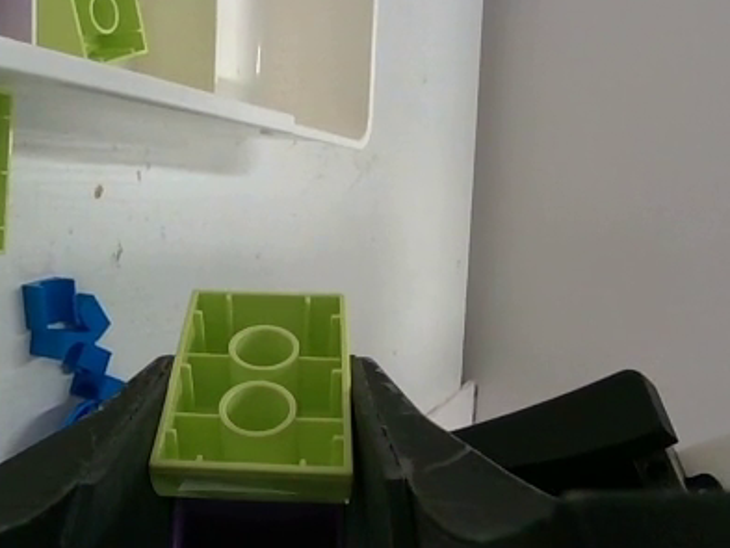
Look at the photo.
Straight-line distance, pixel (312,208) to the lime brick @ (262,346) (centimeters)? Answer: 30.4 centimeters
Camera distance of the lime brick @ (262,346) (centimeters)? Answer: 14.0 centimeters
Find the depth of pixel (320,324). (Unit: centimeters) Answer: 14.8 centimeters
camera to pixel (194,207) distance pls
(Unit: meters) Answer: 0.327 meters
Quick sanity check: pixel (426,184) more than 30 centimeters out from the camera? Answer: Yes
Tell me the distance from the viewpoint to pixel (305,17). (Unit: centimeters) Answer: 35.7 centimeters
